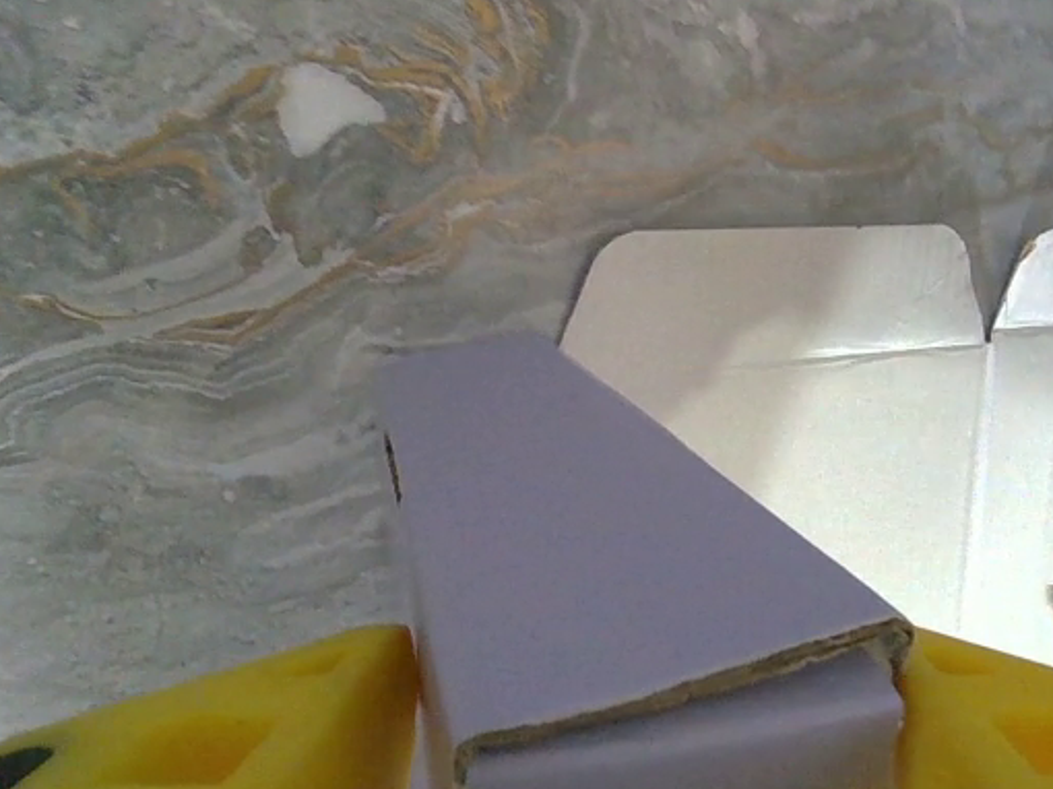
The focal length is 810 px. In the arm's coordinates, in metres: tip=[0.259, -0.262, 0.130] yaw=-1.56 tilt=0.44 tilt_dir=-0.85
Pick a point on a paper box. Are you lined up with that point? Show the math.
Paper box: at (657, 680)
Spot straight below the gripper: (630, 671)
Offset right in the image: about -0.006 m, ignoring height (the point only appears right of the landing spot because of the viewpoint)
Offset up in the image: about 0.014 m
Image right, in the arm's axes = (cos(yaw), sin(yaw)) = (cos(-1.56), sin(-1.56)) = (0.011, -1.000)
Image up, in the arm's axes = (-sin(yaw), cos(yaw)) = (1.000, 0.011)
Move = offset right * image right + offset up * image up = -0.006 * (0.011, -1.000) + 0.014 * (1.000, 0.011) = (0.014, 0.006) m
New position = tip + move = (0.259, -0.262) + (0.014, 0.006) = (0.273, -0.256) m
Distance to move = sqrt(0.014^2 + 0.006^2) = 0.015 m
Lined up (within 0.02 m)? 0.015 < 0.02, so yes
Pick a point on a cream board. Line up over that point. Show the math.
Cream board: at (818, 360)
Spot straight below the gripper: (630, 671)
Offset right in the image: about 0.098 m
Offset up in the image: about 0.014 m
Image right, in the arm's axes = (cos(yaw), sin(yaw)) = (cos(-1.56), sin(-1.56)) = (0.011, -1.000)
Image up, in the arm's axes = (-sin(yaw), cos(yaw)) = (1.000, 0.011)
Move = offset right * image right + offset up * image up = 0.098 * (0.011, -1.000) + 0.014 * (1.000, 0.011) = (0.015, -0.098) m
New position = tip + move = (0.259, -0.262) + (0.015, -0.098) = (0.274, -0.360) m
Distance to move = sqrt(0.015^2 + (-0.098)^2) = 0.099 m
Lined up before the move (within 0.02 m)? 0.099 >= 0.02, so no
